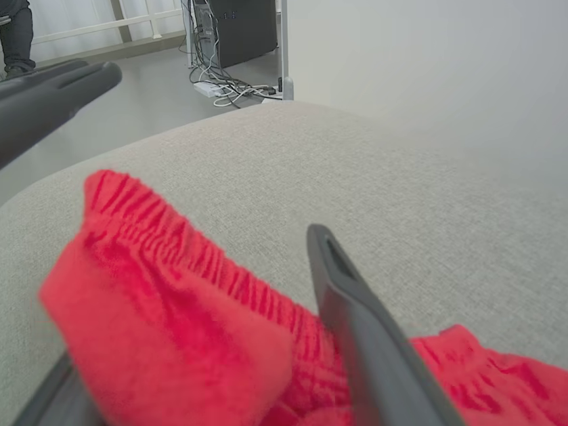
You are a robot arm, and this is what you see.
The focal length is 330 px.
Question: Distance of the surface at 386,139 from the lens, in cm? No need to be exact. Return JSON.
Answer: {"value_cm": 41}

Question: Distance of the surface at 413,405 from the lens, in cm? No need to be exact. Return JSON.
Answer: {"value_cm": 6}

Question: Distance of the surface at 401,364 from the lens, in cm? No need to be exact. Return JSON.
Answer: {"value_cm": 6}

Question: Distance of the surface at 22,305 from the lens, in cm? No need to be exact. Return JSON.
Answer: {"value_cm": 22}

